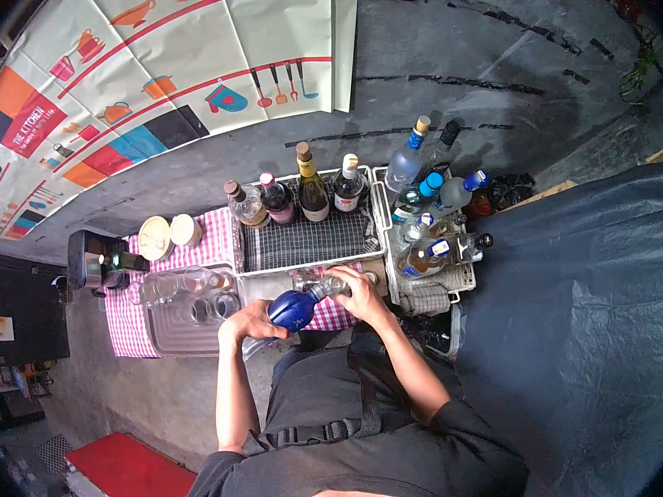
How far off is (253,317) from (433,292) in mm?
450

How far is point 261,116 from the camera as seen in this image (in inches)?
16.87

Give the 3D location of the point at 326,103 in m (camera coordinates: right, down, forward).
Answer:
(-0.010, -0.270, 0.421)

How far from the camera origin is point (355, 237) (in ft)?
2.398

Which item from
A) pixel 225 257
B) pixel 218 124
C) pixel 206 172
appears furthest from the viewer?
pixel 225 257

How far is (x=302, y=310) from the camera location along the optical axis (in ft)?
1.615

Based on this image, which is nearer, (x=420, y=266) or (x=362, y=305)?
(x=362, y=305)

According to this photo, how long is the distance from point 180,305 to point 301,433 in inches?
26.89

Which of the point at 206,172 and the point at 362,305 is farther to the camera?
the point at 206,172

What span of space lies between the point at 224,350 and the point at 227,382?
0.061 metres

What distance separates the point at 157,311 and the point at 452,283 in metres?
1.003

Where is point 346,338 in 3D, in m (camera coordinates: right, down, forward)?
(0.077, 0.477, 1.294)

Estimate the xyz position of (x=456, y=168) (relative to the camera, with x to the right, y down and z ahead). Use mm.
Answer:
(445, -288, 804)

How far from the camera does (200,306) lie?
28.23 inches

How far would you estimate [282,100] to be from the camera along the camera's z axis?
396mm

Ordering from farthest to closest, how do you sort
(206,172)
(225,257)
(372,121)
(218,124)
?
(225,257)
(206,172)
(372,121)
(218,124)

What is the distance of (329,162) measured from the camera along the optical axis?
651 millimetres

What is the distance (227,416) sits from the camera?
35.1cm

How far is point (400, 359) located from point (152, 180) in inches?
28.98

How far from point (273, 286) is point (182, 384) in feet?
4.500

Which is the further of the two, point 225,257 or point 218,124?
point 225,257

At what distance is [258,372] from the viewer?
134.5 cm

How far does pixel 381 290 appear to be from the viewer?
2.297 feet
